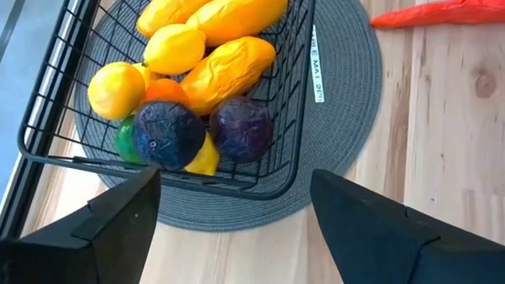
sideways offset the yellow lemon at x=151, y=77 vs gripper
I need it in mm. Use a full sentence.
The left/right displacement of the yellow lemon at x=151, y=77 relative to the tool tip is 76mm left.
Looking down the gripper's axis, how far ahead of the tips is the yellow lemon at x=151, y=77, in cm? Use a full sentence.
For the fingertips to be even with the yellow lemon at x=151, y=77, the arm must advance 20.8cm.
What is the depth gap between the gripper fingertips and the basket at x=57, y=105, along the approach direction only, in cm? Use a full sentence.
To be level with the basket at x=57, y=105, the gripper must still advance 27.3cm.
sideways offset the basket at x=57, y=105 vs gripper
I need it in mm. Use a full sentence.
Measured sideways from the fingers, the position of the basket at x=57, y=105 is 215mm left.
